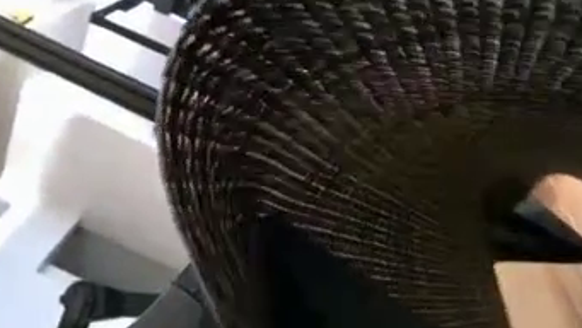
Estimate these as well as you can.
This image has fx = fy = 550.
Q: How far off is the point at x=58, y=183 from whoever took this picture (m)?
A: Estimated at 3.37m.
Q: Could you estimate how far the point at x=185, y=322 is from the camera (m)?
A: 0.06m from the camera.
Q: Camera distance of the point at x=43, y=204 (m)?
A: I'd say 3.40m.
